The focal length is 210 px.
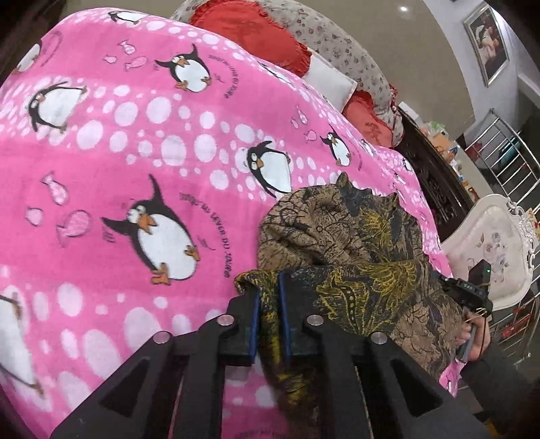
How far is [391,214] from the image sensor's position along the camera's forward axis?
254 mm

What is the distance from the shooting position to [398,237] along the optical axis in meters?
0.240

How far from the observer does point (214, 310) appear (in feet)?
0.323

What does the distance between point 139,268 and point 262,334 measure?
0.069 meters

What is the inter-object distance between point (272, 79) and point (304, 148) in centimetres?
8.4

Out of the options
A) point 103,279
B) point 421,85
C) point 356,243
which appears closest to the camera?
point 103,279

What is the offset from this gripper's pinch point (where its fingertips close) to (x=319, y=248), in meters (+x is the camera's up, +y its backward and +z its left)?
(0.017, -0.019, -0.037)

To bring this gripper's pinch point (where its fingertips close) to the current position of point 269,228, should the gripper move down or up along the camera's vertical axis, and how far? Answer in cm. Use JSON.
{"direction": "up", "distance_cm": 3.2}

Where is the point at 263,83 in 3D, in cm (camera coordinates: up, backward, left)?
(13.8, -17.0, 0.7)

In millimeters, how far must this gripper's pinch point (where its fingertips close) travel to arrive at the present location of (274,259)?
13

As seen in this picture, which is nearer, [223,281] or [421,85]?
[223,281]

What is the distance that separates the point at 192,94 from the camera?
131 millimetres

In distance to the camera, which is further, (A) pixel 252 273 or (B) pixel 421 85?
(B) pixel 421 85

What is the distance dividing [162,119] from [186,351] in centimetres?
13.7

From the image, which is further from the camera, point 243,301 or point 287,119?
point 287,119

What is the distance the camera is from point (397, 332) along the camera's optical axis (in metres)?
0.153

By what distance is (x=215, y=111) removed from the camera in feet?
0.469

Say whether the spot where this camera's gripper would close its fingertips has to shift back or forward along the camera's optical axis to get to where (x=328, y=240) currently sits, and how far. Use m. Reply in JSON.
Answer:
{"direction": "forward", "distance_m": 0.032}

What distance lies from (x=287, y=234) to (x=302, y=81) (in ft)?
1.075

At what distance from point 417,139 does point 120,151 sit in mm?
1573

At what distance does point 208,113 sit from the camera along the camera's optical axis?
13.9 centimetres

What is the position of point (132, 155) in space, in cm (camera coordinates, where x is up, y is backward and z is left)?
(4.1, -9.8, 8.1)

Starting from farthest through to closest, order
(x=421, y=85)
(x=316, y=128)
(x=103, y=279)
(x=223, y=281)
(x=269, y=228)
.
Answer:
(x=421, y=85)
(x=316, y=128)
(x=269, y=228)
(x=223, y=281)
(x=103, y=279)

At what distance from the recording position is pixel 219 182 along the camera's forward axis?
13.6cm

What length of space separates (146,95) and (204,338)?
15.7 centimetres

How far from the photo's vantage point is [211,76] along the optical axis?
14.0cm

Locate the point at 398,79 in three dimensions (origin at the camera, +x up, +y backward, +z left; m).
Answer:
(0.999, -0.958, -0.884)
